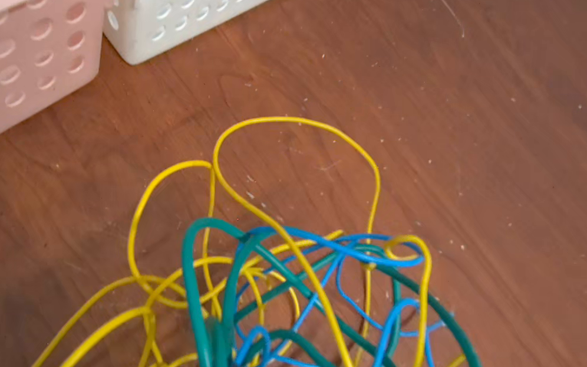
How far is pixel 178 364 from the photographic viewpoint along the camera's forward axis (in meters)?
0.154

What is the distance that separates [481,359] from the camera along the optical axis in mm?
228

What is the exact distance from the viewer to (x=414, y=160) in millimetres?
257

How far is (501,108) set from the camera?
311 mm

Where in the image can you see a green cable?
[201, 328]

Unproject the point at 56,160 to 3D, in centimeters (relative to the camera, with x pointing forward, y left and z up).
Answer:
(16.4, 10.8, 1.0)

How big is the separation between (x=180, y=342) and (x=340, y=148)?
131 mm

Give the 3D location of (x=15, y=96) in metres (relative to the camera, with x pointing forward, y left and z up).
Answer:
(0.142, 0.112, 0.033)

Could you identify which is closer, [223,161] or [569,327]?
[223,161]

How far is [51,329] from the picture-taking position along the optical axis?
0.143 meters

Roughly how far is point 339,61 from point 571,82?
0.215 metres

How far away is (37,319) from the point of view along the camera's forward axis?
0.466 ft

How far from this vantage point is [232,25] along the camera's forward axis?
23.4cm

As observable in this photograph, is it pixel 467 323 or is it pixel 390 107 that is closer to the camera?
pixel 467 323

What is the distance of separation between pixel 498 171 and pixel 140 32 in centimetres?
23.7

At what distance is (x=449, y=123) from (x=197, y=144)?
17.3cm

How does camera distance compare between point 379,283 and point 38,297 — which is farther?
point 379,283

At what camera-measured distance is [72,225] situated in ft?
0.519
